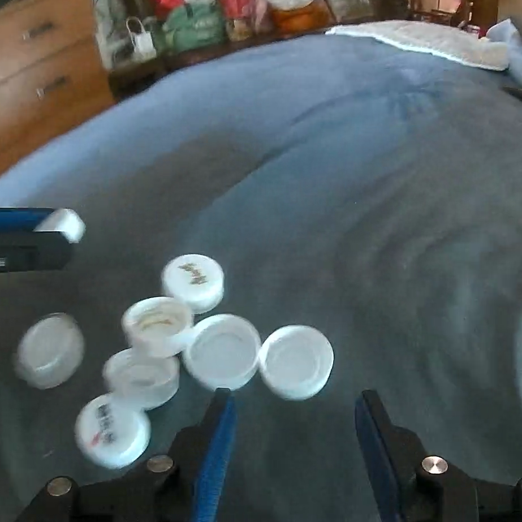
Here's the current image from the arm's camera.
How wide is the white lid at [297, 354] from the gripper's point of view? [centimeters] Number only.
3.0
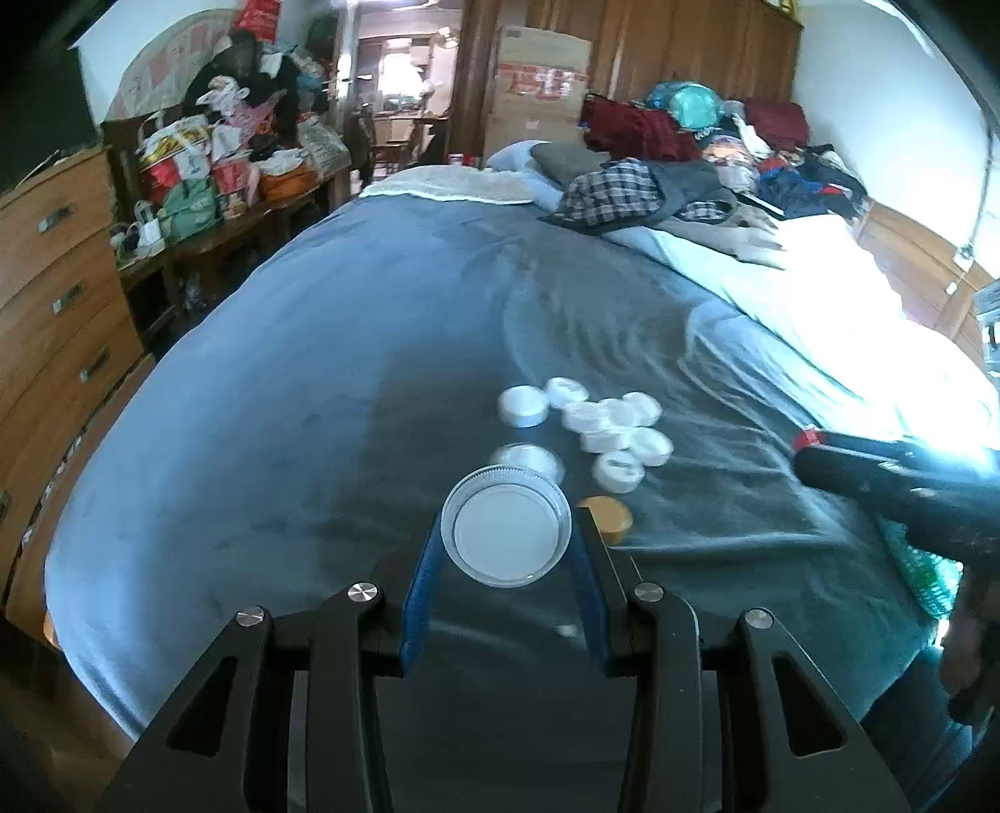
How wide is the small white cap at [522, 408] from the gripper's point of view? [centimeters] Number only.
3.5
